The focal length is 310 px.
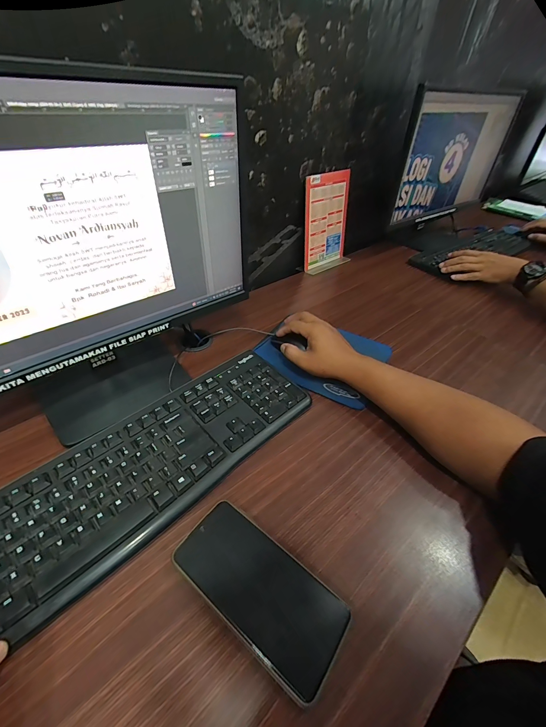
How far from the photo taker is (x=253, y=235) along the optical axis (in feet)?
2.184

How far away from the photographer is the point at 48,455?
1.252ft

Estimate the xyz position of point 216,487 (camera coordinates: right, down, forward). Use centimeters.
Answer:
(-6.7, 14.7, 36.3)

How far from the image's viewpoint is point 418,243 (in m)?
0.963

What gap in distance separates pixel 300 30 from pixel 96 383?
0.651 m

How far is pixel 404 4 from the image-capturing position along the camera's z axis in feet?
1.948

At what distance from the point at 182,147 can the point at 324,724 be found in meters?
0.560

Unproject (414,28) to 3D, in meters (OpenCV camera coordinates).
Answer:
(0.297, -0.704, 0.644)

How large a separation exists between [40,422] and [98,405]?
0.254 ft

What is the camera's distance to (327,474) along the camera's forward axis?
38.5 cm

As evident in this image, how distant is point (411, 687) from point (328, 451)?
220mm

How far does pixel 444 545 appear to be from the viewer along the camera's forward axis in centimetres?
32.8

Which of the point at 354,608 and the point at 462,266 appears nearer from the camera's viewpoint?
the point at 354,608

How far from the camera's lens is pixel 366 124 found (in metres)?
0.700

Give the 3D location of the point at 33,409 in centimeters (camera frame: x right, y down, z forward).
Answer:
(-36.3, 6.9, 46.4)

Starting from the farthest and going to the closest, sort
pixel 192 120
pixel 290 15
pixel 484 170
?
pixel 484 170, pixel 290 15, pixel 192 120

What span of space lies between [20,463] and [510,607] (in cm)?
113.0

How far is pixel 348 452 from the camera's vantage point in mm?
407

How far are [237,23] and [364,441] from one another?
61.8 cm

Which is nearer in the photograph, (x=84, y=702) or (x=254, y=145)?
(x=84, y=702)

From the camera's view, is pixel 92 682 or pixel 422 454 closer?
pixel 92 682

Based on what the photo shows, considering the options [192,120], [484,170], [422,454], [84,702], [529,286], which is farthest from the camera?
[484,170]

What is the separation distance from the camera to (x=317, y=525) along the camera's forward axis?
1.103 feet
